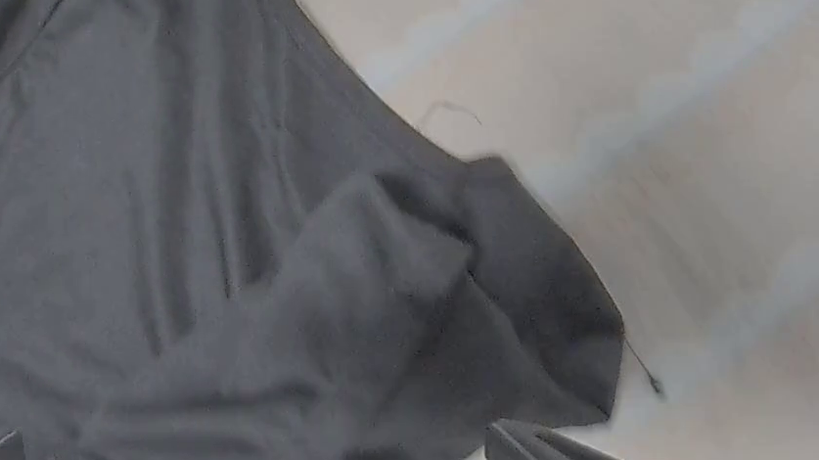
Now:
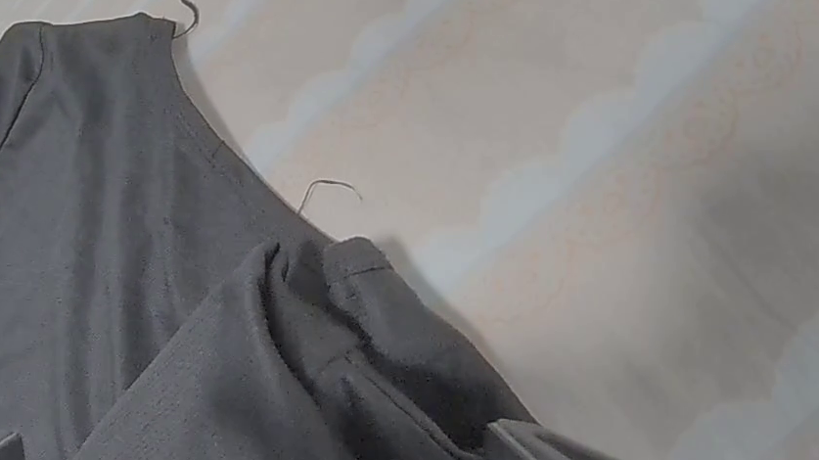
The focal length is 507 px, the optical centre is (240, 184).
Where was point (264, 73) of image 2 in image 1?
[374, 2]
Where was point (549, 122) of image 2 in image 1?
[629, 87]
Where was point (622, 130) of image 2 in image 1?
[680, 102]
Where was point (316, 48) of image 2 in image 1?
out of view
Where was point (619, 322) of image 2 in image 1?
[673, 234]
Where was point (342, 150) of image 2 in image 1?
[458, 81]
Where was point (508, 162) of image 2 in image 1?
[598, 111]
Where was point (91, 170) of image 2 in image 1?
[176, 70]
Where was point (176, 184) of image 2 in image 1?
[288, 92]
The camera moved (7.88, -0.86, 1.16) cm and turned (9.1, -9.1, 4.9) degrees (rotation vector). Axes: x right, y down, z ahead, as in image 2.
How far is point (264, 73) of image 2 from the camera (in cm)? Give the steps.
Same point in image 1: (374, 2)
Lens distortion: too large to triangulate
Estimated depth ≈ 20.3 cm
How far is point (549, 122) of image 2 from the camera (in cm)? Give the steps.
Same point in image 1: (629, 87)
Lens distortion: too large to triangulate
Estimated depth ≈ 12.5 cm
